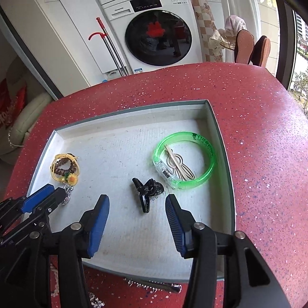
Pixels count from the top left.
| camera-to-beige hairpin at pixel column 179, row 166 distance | 17.4 cm |
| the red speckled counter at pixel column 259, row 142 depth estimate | 17.1 cm |
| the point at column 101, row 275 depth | 12.0 cm |
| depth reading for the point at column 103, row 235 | 14.8 cm |
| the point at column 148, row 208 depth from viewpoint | 14.9 cm |
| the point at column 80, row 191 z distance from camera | 18.8 cm |
